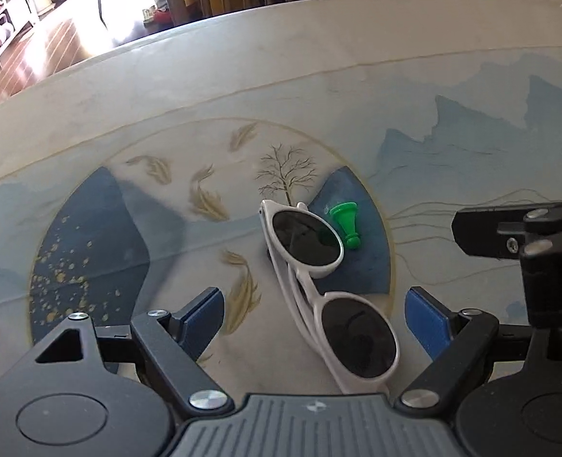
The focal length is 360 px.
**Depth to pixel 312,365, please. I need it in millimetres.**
172 mm

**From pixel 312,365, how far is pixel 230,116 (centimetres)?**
20.2 cm

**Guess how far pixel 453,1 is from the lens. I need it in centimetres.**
39.2 cm

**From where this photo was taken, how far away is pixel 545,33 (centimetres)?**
34.3 cm

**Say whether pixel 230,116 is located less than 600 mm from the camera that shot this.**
yes

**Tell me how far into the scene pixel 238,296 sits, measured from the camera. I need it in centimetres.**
19.7 cm

